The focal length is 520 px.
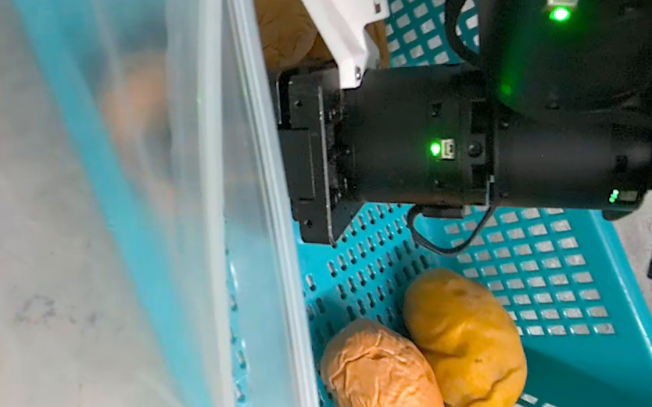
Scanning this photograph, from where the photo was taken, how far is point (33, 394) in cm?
26.0

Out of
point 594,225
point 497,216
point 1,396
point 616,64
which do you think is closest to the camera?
point 616,64

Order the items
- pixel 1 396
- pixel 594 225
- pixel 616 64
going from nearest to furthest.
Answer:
pixel 616 64 → pixel 1 396 → pixel 594 225

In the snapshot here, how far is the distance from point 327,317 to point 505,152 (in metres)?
0.195

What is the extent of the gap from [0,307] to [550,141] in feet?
0.856

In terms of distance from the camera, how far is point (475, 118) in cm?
20.2

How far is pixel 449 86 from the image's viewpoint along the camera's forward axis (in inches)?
8.08

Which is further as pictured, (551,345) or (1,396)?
(551,345)

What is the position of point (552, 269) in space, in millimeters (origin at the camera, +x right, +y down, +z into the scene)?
(136, 37, 366)

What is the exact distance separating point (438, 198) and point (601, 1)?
0.320 ft

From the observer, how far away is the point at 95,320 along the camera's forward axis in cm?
28.0

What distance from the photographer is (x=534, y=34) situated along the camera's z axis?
0.144 meters

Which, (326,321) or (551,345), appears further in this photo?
(551,345)

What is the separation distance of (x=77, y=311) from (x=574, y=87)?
0.251 meters

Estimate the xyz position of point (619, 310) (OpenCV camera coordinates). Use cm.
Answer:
(16.5, 5.6, 35.1)

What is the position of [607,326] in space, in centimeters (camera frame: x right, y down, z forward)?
(16.2, 6.7, 35.8)

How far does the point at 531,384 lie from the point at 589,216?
0.112 metres

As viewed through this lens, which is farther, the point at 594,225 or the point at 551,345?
the point at 551,345

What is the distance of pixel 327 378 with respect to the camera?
12.96 inches

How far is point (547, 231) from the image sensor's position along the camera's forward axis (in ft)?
1.178

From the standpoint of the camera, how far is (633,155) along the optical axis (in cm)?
18.2

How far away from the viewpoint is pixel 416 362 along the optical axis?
0.327 metres

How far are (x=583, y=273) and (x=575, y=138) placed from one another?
0.635 feet
